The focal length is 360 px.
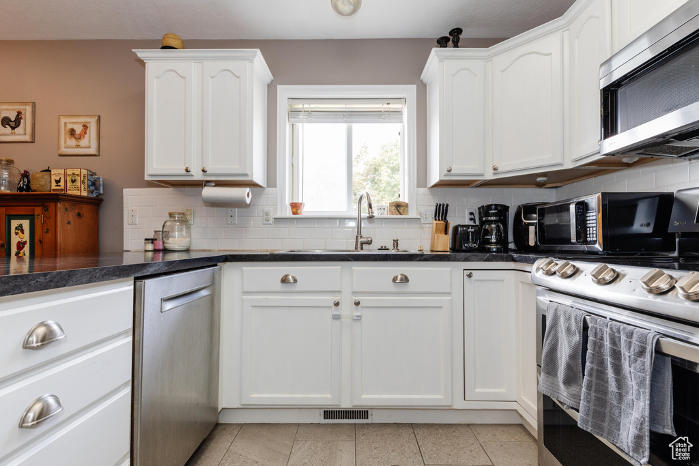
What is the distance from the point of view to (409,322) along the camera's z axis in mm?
1880

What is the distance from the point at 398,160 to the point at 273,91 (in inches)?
41.8

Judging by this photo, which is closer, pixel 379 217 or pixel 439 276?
pixel 439 276

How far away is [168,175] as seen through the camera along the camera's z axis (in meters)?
2.32

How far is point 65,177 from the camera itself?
98.0 inches

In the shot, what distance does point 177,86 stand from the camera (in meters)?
2.30

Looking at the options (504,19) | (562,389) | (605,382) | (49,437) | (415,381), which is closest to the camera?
(49,437)

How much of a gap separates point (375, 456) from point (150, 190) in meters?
2.27

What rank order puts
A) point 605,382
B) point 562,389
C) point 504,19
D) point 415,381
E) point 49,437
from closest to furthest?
point 49,437 < point 605,382 < point 562,389 < point 415,381 < point 504,19

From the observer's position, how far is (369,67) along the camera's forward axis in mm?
2666

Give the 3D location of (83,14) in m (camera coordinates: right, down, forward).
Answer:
(-1.76, -1.45, 2.41)

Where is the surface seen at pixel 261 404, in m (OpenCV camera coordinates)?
(-0.45, 0.88, 1.87)

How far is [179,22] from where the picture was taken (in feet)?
8.17

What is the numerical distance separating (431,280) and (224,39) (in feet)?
7.48

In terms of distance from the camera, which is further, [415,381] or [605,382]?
[415,381]

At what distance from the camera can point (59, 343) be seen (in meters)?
0.84

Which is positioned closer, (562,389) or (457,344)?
(562,389)

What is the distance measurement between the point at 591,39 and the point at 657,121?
80 centimetres

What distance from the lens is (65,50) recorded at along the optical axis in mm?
2672

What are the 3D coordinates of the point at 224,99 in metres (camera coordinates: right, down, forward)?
(-0.79, -0.84, 2.29)

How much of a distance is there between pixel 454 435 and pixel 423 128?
1.96 metres

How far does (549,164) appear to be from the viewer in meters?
2.03

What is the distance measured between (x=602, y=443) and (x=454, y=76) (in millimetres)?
2009
